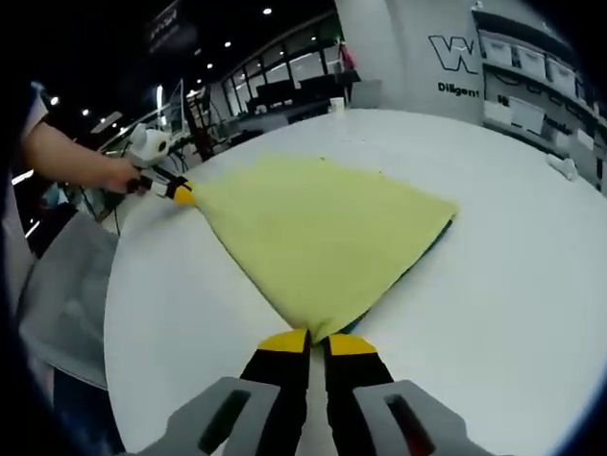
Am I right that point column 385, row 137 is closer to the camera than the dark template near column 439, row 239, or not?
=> no
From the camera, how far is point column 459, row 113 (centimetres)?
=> 152.0 cm
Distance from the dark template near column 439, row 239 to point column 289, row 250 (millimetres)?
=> 142 mm
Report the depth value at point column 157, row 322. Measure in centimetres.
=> 15.3 cm
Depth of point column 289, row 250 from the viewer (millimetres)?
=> 181 mm
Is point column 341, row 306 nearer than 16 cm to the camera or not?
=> yes
